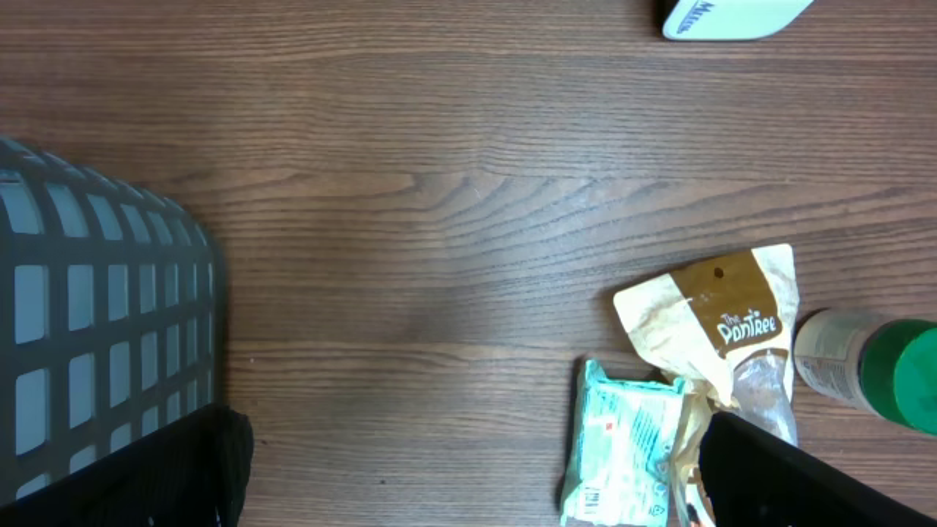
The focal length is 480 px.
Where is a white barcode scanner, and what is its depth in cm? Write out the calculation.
Location: (694, 28)
Edges: (666, 20), (792, 20)
Size in pixels = 792 - 666 = 126 px
Real size ≈ 8.5 cm
Depth = focal length * real size / size in pixels = 480 * 8.5 / 126 = 32.4 cm
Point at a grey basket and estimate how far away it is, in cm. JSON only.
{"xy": [112, 264], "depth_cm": 19.7}
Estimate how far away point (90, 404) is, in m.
0.183
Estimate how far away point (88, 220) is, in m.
0.188
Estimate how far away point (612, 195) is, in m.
0.350
